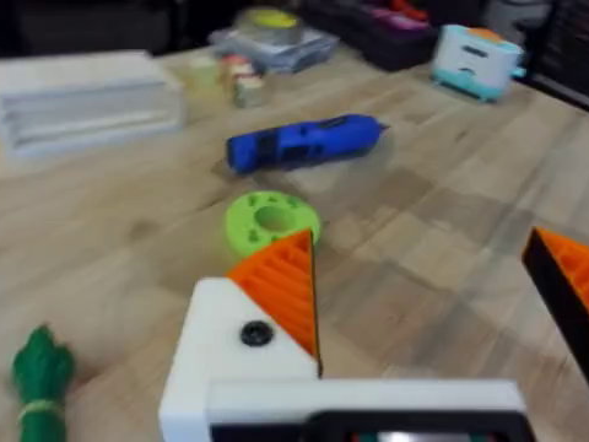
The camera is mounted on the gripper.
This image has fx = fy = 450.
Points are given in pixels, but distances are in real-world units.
what is distance between the spot at <354, 310> and the spot at <211, 103>
I get 367 mm.
what is distance between the spot at <173, 311> and the spot at <108, 327>
I get 45 mm.
what is distance between the spot at <539, 112> and the spot at <5, 254>
I get 811 mm.
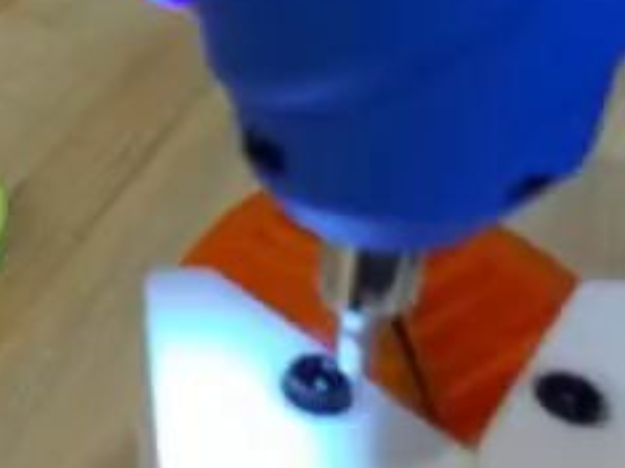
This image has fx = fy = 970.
what is distance between the spot at <581, 59> and the spot at <62, 166>
I get 359 mm.
what is distance between the spot at <163, 54> and the spot at <285, 184>
I get 424 mm.
what is distance between the spot at <432, 86> and the spot at <17, 458>
I get 261 mm.
